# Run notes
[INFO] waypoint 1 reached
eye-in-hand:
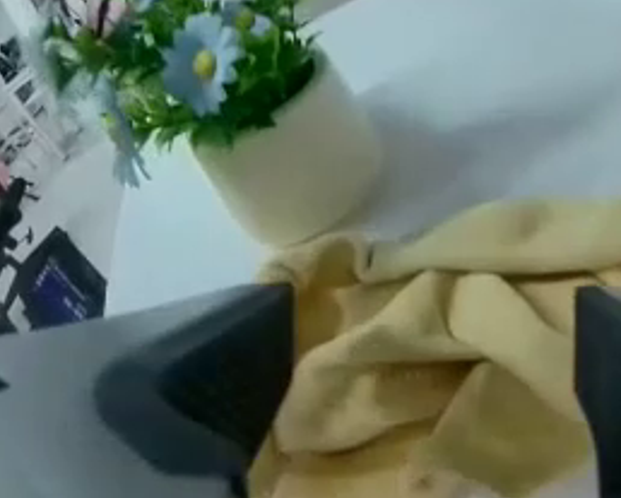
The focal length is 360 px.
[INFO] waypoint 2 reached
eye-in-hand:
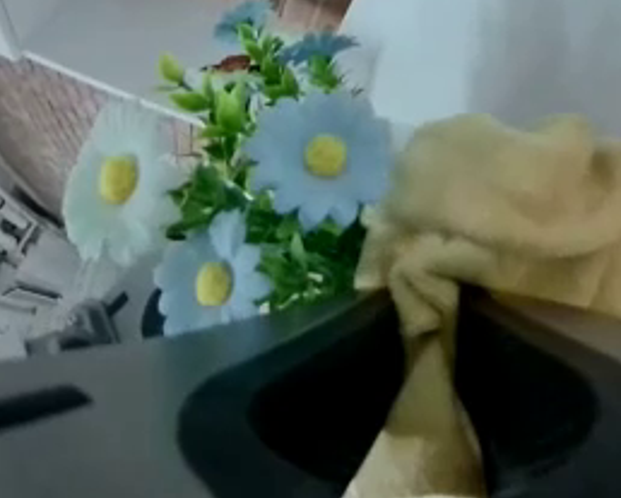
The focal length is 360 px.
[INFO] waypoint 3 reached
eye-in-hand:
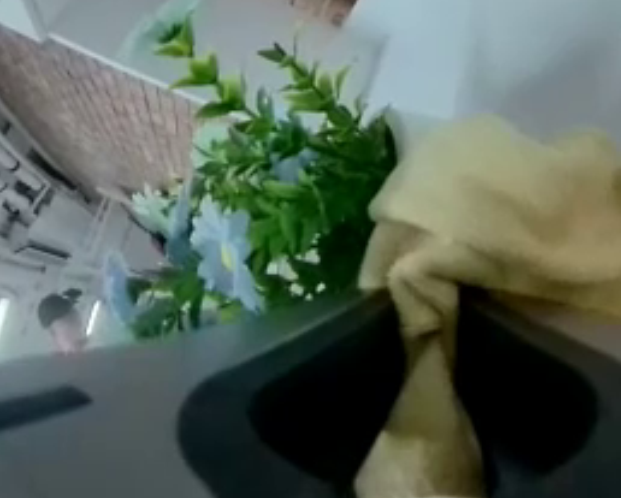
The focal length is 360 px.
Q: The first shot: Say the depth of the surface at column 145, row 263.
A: 288 millimetres
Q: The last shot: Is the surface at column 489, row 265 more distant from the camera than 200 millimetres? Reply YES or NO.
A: NO
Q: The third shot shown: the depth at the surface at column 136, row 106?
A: 1376 millimetres
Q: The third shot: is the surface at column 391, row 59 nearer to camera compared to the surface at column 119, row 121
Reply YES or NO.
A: YES
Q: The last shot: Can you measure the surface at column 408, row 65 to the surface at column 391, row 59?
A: 100 millimetres
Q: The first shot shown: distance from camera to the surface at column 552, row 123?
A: 182 millimetres
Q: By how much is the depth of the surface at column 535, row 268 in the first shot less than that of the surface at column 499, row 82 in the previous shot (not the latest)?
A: 86 millimetres
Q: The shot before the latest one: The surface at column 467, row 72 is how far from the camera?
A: 256 millimetres
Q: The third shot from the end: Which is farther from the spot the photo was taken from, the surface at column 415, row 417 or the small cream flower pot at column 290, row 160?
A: the small cream flower pot at column 290, row 160
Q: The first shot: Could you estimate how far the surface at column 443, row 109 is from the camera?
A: 230 millimetres
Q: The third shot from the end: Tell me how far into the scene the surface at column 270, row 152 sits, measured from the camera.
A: 182 millimetres
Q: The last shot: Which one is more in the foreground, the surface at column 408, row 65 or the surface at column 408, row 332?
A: the surface at column 408, row 332
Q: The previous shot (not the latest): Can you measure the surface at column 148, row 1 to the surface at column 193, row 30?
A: 94 millimetres
